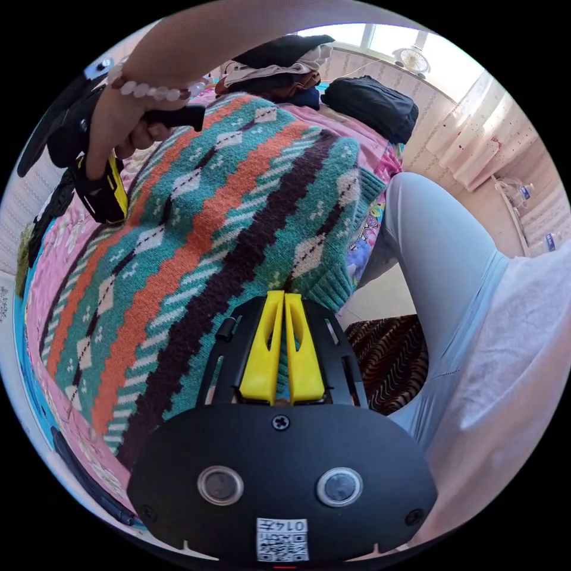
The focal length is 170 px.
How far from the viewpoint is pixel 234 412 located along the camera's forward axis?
47mm

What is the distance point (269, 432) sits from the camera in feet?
0.14
